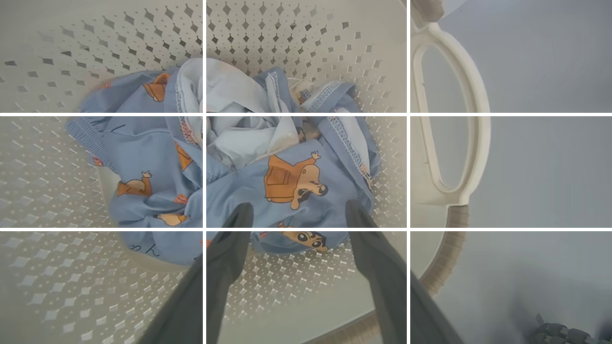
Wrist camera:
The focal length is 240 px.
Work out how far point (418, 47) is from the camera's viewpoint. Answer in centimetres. Roughly 13.2 centimeters from the viewpoint.
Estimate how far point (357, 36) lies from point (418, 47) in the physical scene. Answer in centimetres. About 4.6 centimeters apart.
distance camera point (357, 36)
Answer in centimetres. Estimated at 16.0 centimeters.
